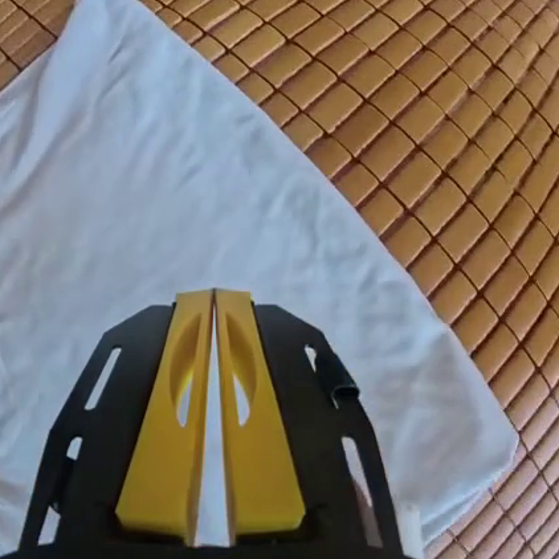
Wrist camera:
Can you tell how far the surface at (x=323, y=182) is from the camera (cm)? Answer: 21.7 centimetres
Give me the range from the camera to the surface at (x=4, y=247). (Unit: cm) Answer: 18.9 centimetres
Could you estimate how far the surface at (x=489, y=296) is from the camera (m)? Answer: 0.219 metres
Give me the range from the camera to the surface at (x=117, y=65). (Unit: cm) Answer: 21.1 centimetres
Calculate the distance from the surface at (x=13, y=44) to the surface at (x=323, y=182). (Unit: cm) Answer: 26.4 centimetres
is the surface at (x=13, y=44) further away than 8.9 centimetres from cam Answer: Yes
